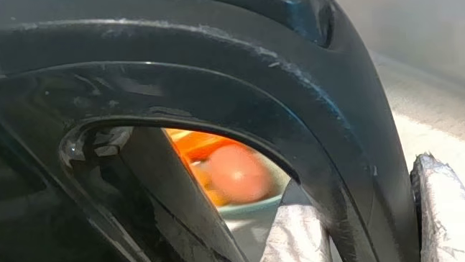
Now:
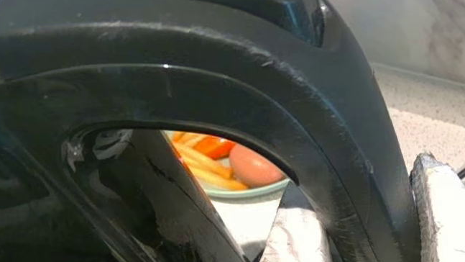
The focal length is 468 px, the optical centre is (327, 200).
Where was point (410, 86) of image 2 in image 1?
[445, 101]
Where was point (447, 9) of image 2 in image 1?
out of view
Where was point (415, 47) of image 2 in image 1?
[455, 53]
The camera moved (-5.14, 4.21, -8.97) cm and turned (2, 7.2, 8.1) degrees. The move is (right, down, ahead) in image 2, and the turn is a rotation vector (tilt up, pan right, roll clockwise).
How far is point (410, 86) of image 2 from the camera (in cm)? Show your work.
Same point in image 1: (445, 101)
Lens distortion: small
With the camera's turn undone = (445, 101) rotated by (-2, -7.2, -8.1) degrees = (370, 109)
Parallax in x = 370 − 410 = -40 px
Pixels from centre = 370 − 327 = 43 px
Depth = (focal length × move right − pixels from centre × move ahead) ÷ parallax = (468 × (-5.14) − 43 × (-8.97)) ÷ (-40) = (-2405.52 − (-385.71)) ÷ (-40) = -2019.81 ÷ (-40) = 50.5 cm
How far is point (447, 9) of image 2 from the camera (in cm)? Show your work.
Same point in image 1: out of view, so can't triangulate
Estimated depth ≈ 43.4 cm
